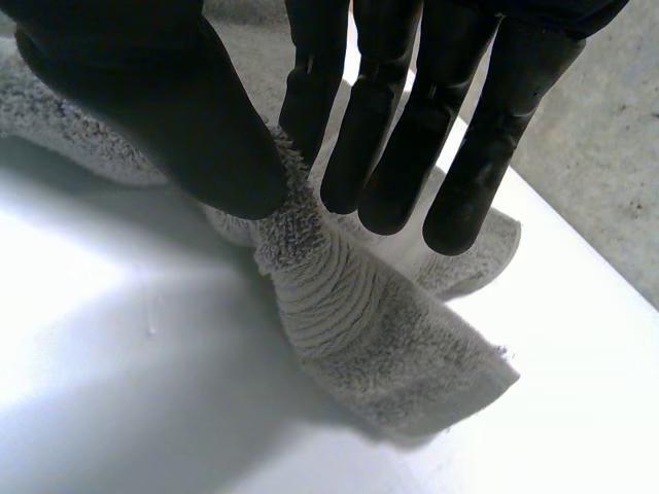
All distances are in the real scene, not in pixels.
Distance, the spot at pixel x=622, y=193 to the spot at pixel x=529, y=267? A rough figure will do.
Around 26 centimeters.
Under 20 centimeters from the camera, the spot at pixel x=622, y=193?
No.
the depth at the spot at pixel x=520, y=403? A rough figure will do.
Around 29 centimeters.
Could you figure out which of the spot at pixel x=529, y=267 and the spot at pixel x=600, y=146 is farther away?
The spot at pixel x=600, y=146.
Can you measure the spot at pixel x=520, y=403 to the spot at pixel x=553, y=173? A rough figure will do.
Around 44 centimeters.
